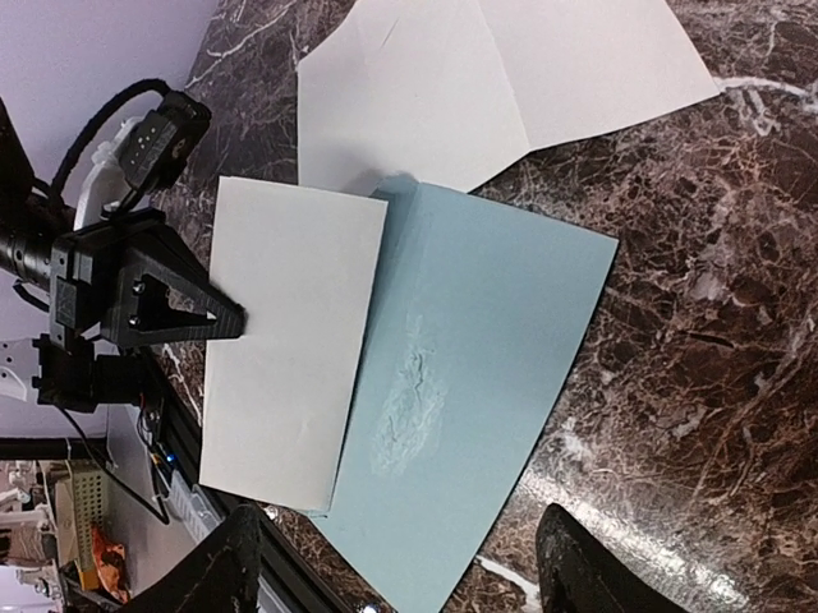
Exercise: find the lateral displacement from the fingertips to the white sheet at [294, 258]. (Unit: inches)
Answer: left by 2
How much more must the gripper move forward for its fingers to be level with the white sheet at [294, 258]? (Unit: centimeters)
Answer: 15
